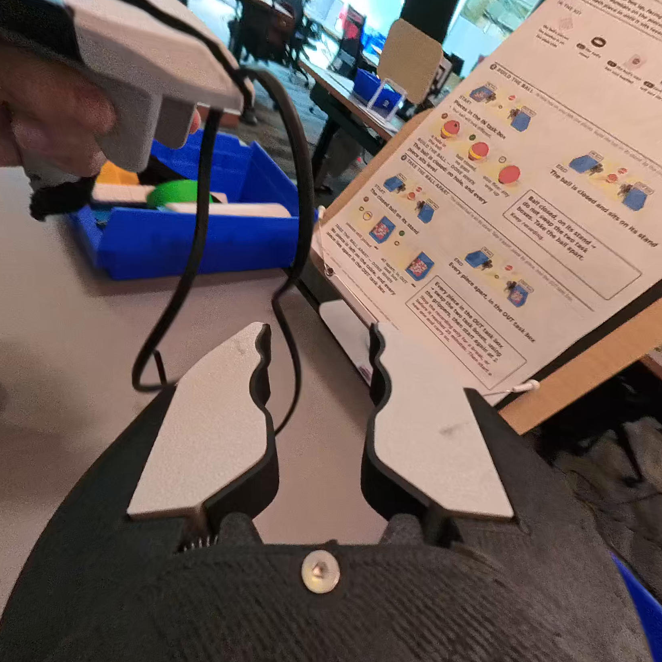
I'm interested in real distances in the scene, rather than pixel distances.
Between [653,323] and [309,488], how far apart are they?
13.76 inches

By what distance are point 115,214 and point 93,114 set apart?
7.90 inches

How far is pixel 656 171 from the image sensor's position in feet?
1.026

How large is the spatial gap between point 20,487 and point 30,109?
0.792 ft

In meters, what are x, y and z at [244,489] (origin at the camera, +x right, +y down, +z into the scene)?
(-0.018, 0.033, 0.066)

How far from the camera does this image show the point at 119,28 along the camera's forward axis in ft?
0.368

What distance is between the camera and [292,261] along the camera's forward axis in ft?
1.768

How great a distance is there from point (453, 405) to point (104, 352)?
13.41 inches

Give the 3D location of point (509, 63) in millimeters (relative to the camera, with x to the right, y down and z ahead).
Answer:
(189, -285, 368)

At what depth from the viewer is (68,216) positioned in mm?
401

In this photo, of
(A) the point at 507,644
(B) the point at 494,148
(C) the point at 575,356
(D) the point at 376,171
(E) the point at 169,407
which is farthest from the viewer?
(D) the point at 376,171

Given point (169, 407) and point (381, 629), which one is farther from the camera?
point (169, 407)

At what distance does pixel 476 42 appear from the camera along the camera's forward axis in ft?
17.171

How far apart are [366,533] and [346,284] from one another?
267 millimetres

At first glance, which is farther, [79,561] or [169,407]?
[169,407]

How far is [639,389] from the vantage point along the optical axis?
56.52 inches

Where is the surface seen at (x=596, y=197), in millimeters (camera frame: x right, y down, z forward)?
(250, -126, 324)

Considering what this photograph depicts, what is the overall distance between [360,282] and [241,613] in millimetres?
359

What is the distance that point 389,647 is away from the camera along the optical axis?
4.1cm

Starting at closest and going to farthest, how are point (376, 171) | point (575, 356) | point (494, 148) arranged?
point (575, 356)
point (494, 148)
point (376, 171)

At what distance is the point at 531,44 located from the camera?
36.5 cm

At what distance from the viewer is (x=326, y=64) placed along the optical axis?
15.448ft
